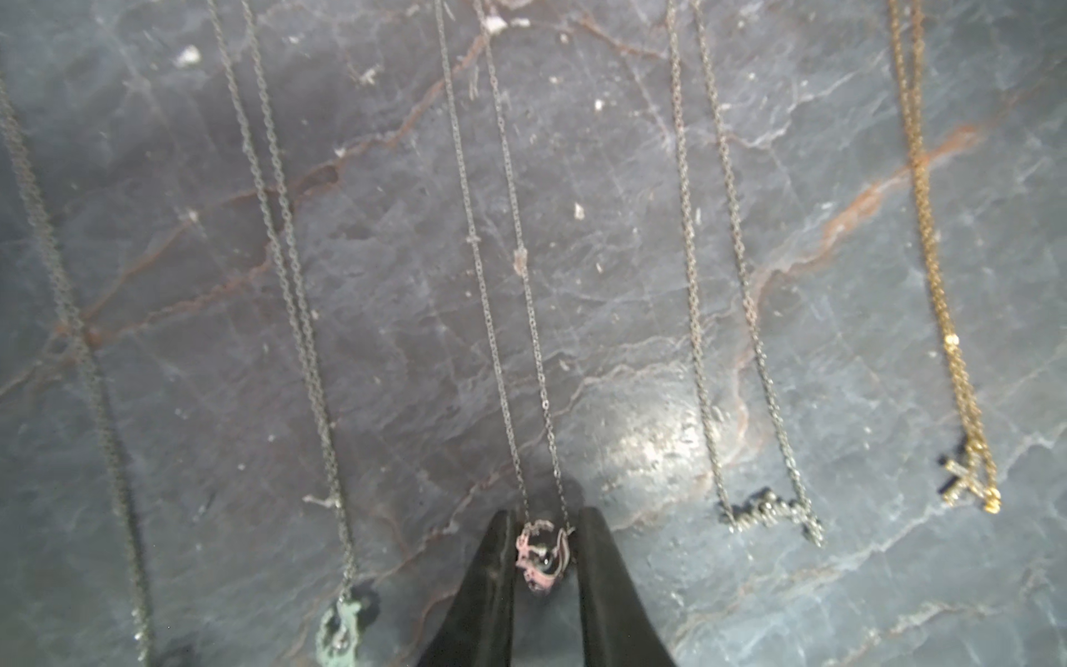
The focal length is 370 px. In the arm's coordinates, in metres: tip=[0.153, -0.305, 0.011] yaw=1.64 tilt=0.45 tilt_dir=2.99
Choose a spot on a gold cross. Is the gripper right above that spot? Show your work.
Gold cross: pixel (970, 485)
Spot straight below the gripper: (537, 528)
Gap right in the image ≈ 0.124 m
Gap up in the image ≈ 0.006 m
Image right, in the arm's axes = (cos(yaw), sin(yaw)) = (cos(1.64), sin(1.64)) = (-0.069, 0.998)
Image up, in the arm's axes = (-sin(yaw), cos(yaw)) = (-0.998, -0.069)
Move = gap right × image right + gap up × image up = 0.124 × (-0.069, 0.998) + 0.006 × (-0.998, -0.069) = (-0.015, 0.123) m
Target = tip + move = (0.153, -0.305) + (-0.015, 0.123) = (0.138, -0.182) m
Distance to move = √((-0.015)² + 0.123²) = 0.124 m
Lined up (within 0.02 m)? 0.124 ≥ 0.02, so no
